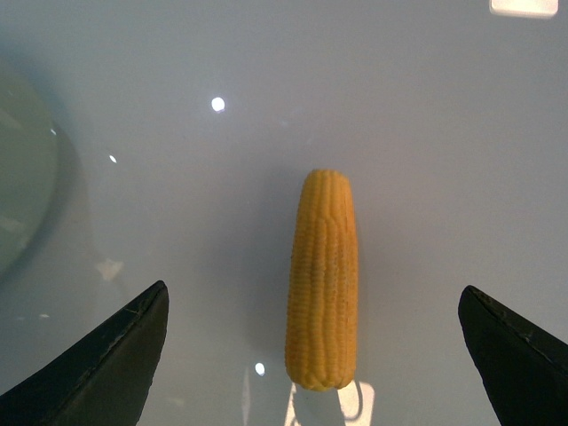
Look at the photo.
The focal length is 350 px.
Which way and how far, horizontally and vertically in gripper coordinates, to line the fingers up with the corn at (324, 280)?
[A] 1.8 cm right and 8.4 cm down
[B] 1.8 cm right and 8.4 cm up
A
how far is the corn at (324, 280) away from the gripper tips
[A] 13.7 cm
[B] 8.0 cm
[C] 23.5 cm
A
